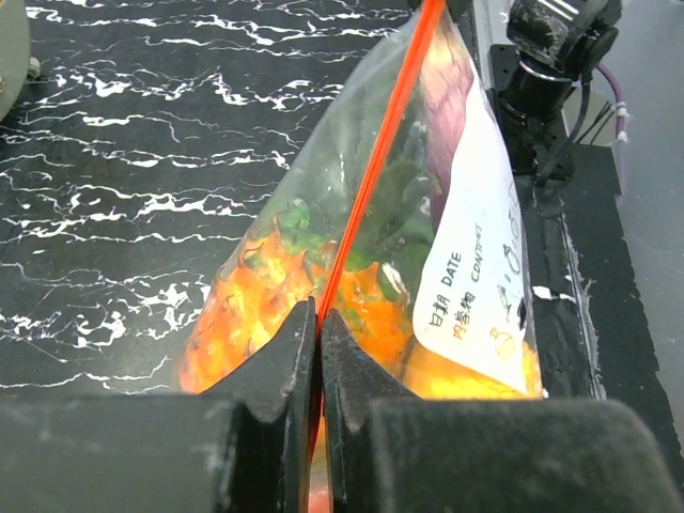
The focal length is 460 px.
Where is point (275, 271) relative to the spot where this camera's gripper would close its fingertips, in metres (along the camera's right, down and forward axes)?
(-0.016, -0.015, 0.013)

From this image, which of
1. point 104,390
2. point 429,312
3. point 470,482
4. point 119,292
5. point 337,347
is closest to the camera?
point 470,482

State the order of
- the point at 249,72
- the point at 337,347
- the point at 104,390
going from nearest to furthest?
the point at 337,347, the point at 104,390, the point at 249,72

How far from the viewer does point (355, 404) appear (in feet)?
0.242

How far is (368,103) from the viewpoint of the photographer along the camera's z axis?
0.181 m

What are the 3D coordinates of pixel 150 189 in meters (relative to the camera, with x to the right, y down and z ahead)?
(-0.192, -0.067, 0.455)

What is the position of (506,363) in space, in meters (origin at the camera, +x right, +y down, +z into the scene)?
(0.058, 0.038, 0.166)

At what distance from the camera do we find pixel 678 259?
43.4 cm

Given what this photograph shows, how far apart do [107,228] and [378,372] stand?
1.355 feet

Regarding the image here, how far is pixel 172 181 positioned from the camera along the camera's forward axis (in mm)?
461

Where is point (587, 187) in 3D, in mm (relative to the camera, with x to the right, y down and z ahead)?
(245, -69, 469)

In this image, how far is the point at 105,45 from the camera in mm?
563

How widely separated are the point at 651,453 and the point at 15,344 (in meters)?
0.454

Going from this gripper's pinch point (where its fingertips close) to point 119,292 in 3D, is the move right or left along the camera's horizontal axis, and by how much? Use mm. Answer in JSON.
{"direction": "left", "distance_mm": 189}

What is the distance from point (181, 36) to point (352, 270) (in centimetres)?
54.7

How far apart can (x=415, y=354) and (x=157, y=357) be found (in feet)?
0.927

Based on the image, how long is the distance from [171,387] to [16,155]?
318mm

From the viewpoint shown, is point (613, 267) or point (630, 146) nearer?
point (613, 267)

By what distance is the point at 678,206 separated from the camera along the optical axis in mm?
463

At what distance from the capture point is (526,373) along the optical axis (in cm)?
17.1

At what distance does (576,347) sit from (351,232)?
1.043ft

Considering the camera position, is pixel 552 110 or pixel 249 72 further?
pixel 249 72

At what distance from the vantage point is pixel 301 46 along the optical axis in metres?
0.570

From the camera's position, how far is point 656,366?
380mm

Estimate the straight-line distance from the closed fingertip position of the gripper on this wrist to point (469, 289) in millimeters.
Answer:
59

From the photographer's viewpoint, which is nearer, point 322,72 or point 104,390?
point 104,390

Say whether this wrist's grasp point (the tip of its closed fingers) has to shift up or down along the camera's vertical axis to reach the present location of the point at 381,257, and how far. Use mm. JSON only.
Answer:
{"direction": "up", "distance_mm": 20}
